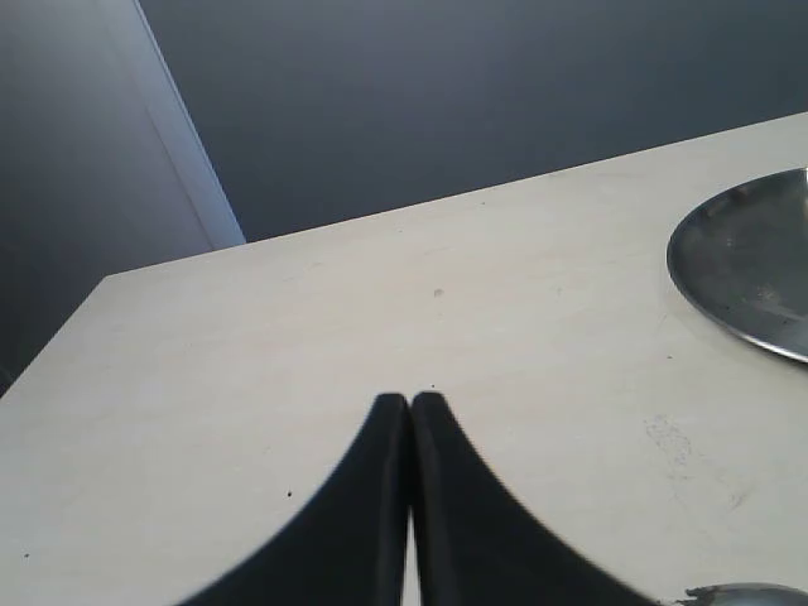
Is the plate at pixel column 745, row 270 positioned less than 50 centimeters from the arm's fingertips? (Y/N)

Y

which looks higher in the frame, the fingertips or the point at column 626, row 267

the point at column 626, row 267

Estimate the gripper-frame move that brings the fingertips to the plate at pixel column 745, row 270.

right by 24.3 centimeters, down by 8.2 centimeters, forward by 31.9 centimeters

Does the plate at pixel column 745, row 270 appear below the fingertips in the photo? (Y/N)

N

